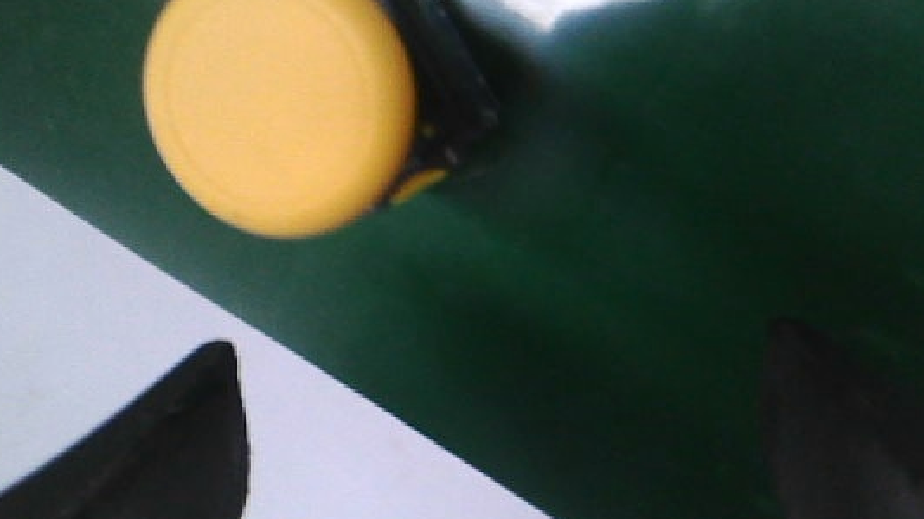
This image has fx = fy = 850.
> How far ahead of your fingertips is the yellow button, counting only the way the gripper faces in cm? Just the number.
1.2
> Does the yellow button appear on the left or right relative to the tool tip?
left
